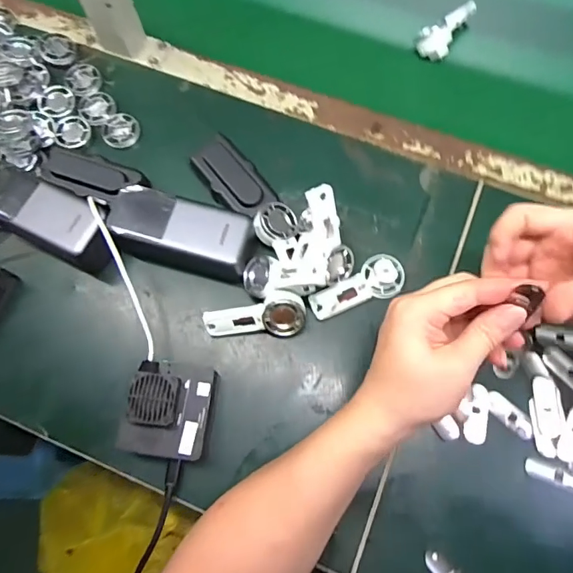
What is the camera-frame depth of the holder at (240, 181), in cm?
48.1
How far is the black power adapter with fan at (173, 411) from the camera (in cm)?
40.5
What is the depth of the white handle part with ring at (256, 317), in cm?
43.8
